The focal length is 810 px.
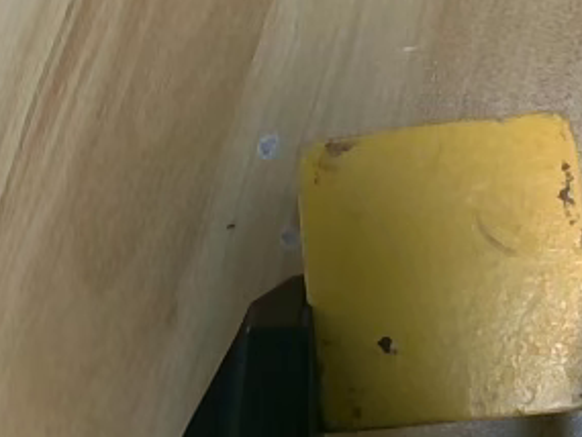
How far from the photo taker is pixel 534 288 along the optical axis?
0.105 m

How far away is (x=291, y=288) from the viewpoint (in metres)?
0.117

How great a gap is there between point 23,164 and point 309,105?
0.057 m

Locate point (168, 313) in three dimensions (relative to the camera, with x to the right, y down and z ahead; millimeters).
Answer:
(-23, 18, 151)

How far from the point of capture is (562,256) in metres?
0.106

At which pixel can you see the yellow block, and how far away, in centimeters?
(456, 278), 10.7 centimeters

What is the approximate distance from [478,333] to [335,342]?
0.063 feet

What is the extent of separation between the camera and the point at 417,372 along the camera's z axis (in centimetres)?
10.6

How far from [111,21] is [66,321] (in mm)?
59

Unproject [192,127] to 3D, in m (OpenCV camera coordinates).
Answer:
(-0.018, -0.017, 0.157)

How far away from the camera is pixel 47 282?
15.6cm

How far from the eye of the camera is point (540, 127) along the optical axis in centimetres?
11.0

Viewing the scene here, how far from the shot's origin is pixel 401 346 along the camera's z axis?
0.107m

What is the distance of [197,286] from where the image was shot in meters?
0.151

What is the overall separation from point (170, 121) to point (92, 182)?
1.9cm

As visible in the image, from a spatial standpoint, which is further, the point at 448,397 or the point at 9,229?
the point at 9,229

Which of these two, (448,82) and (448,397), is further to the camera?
(448,82)
